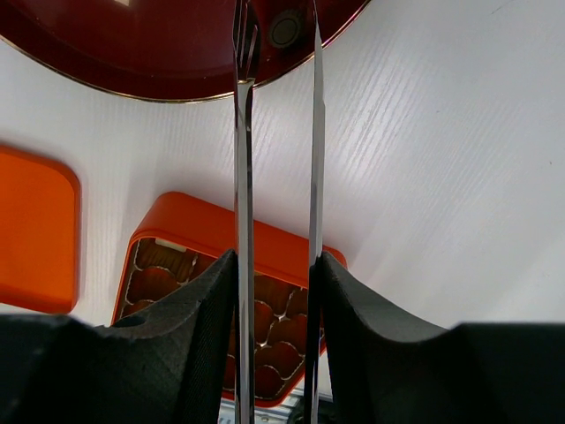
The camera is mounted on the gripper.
Input: How far forward along the approach axis does the orange lid at pixel x=40, y=189 sit relative to the gripper's fingertips in cm? Roughly is fine. Just the number.
Output: 12
Input: Which of these is nearer to the robot's fingertips: the metal tweezers at pixel x=245, y=24 or the orange box at pixel x=185, y=231?
Output: metal tweezers
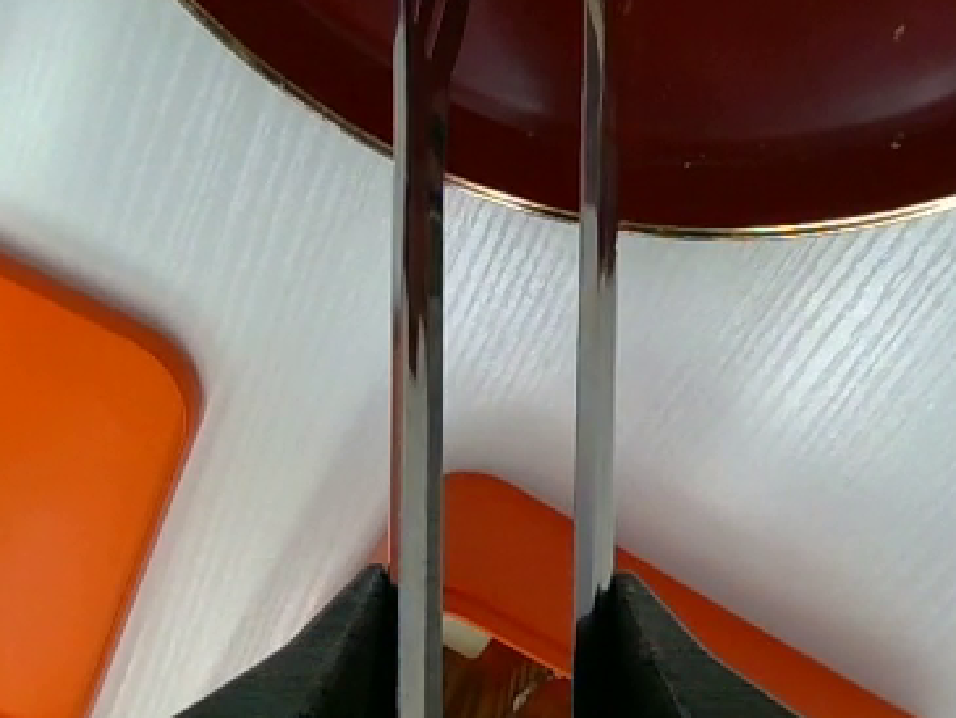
Input: How far forward along the approach axis does the red plate at pixel x=883, y=24 sit relative to the gripper's fingertips in cm? Roughly is fine. Just the number.
Output: 12
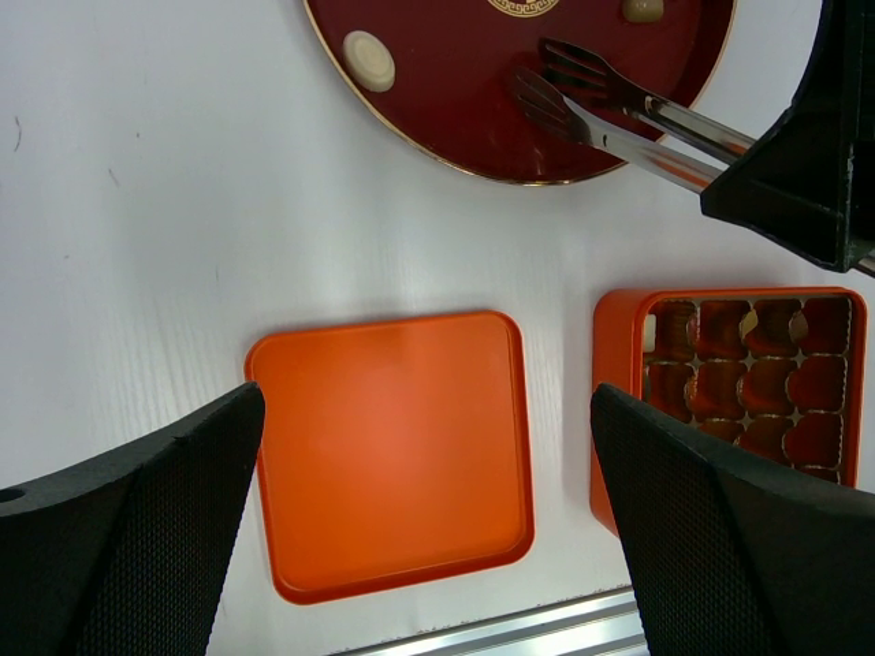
Input: How far forward along the approach axis does the orange lid at pixel x=397, y=472 sit relative to the gripper's fingertips in cm? Roughly is fine. Just the number.
Output: 8
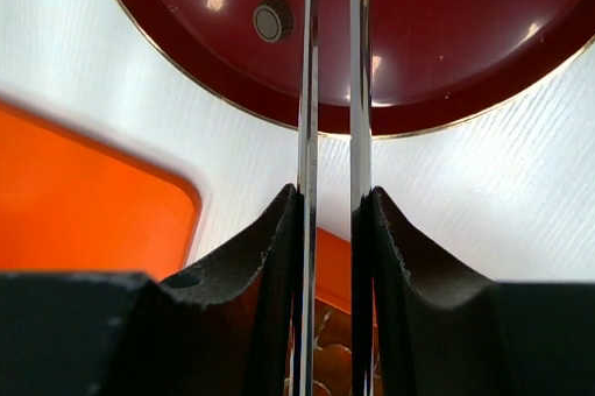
Input: How far forward along the approach axis does the red plate at pixel x=459, y=44 sit relative to the gripper's fingertips in cm? Roughly is fine. Just the number.
Output: 12
